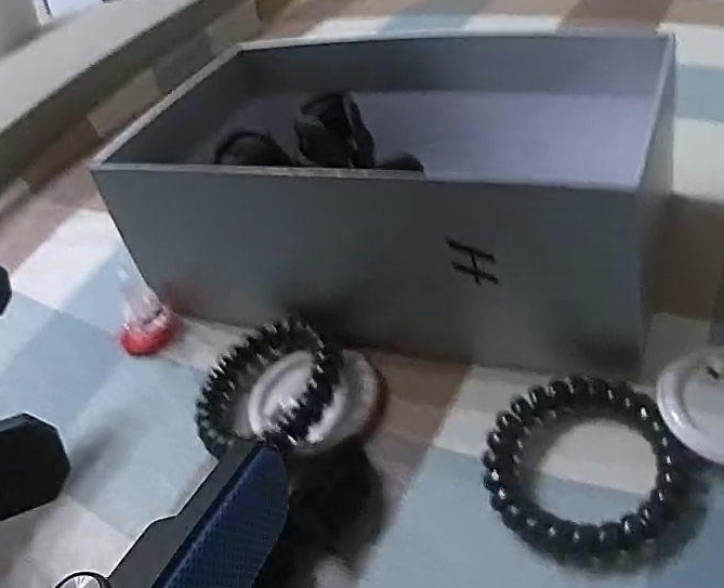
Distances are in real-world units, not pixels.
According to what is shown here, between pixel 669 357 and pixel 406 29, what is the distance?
1.087ft

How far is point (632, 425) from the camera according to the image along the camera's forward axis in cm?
16.2

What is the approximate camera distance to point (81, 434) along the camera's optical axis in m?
0.220

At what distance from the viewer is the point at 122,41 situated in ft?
1.463

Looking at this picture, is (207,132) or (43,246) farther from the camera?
(43,246)

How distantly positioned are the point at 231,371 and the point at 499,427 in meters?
0.090

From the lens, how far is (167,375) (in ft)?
0.755

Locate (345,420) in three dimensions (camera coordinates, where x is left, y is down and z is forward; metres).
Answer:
(0.006, 0.036, 0.188)

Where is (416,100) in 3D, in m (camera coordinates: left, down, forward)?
(-0.019, -0.076, 0.254)

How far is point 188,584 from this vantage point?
8.6 cm

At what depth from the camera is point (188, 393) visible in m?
0.220

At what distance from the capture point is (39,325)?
27.9 cm

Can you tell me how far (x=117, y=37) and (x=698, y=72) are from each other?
0.407 meters

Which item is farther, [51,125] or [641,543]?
[51,125]

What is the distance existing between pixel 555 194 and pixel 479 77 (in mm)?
109

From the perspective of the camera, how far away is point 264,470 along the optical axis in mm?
113

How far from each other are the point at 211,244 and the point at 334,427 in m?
0.071

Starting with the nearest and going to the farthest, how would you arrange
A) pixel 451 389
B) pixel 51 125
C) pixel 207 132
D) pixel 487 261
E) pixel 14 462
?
pixel 14 462
pixel 487 261
pixel 451 389
pixel 207 132
pixel 51 125

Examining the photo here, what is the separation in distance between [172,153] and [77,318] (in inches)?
3.28

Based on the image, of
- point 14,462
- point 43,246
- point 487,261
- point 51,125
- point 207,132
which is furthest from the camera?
point 51,125

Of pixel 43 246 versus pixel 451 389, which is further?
pixel 43 246

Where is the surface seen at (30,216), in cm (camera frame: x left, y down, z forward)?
(20.3, -4.1, 36.4)

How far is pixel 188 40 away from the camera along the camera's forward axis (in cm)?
47.7
